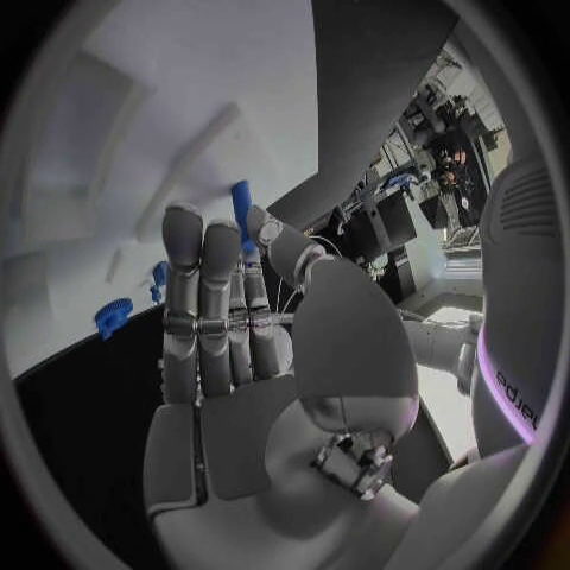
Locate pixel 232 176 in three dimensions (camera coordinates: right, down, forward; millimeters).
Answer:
(-41, -70, 114)

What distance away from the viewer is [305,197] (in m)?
0.289

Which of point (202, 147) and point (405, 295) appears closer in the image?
point (202, 147)

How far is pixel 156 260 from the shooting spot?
0.138m

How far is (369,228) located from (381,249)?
142 mm

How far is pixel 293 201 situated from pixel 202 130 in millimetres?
226

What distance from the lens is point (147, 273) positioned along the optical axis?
147mm

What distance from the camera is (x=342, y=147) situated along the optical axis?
171mm

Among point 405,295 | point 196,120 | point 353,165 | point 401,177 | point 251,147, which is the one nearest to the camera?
point 196,120

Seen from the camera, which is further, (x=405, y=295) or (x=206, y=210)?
(x=405, y=295)

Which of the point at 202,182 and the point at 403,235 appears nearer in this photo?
the point at 202,182

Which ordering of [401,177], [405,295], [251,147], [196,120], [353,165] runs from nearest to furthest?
[196,120] → [251,147] → [353,165] → [401,177] → [405,295]

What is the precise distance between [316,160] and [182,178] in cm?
15.2

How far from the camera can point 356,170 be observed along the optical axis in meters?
0.279

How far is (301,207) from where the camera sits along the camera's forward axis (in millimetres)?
332

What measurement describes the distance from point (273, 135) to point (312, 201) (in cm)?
25.8

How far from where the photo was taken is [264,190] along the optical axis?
0.550 feet

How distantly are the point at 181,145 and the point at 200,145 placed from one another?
0.039 feet

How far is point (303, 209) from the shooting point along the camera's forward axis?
14.21 inches

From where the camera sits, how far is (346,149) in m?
0.177

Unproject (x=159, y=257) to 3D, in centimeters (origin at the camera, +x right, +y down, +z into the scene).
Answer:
(-13.1, -2.3, 13.8)

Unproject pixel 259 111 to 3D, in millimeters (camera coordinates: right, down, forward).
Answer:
(-14, -83, 73)

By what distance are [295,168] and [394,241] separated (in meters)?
1.064
